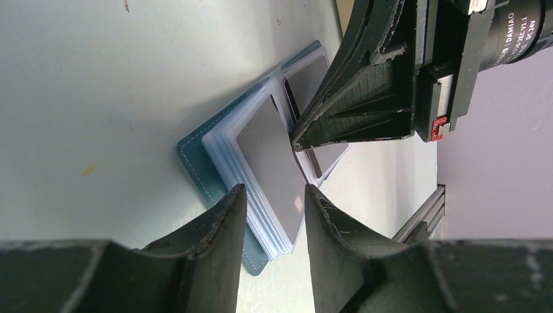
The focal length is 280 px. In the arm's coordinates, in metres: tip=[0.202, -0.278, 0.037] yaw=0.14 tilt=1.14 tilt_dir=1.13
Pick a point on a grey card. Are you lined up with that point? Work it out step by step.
Grey card: at (261, 139)
Where the gripper would land, going straight down: (256, 188)
Error right in the image ≈ 0.009 m
Error up in the image ≈ 0.028 m
Image right, in the arm's axes = (cos(yaw), sin(yaw)) = (cos(0.14), sin(0.14)) = (0.990, 0.140)
Image up, in the arm's axes = (-sin(yaw), cos(yaw)) = (-0.140, 0.990)
Move = error right × image right + error up × image up = 0.009 × (0.990, 0.140) + 0.028 × (-0.140, 0.990) = (0.005, 0.029) m
Goal = tip + move = (0.202, -0.278) + (0.005, 0.029) = (0.207, -0.249) m
Distance to move = √(0.005² + 0.029²) = 0.029 m
Lined up (within 0.02 m)? 0.029 ≥ 0.02, so no
